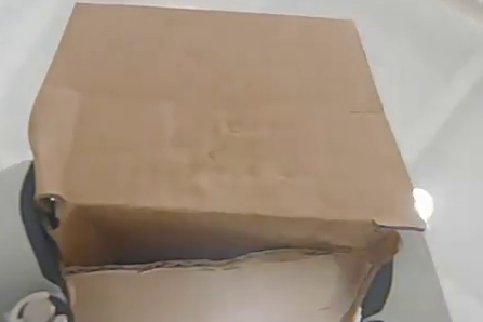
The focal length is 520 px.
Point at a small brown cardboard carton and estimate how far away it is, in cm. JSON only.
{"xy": [225, 184], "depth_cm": 9.9}
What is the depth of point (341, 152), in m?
0.107
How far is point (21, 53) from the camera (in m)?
6.283
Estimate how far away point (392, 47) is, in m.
4.569
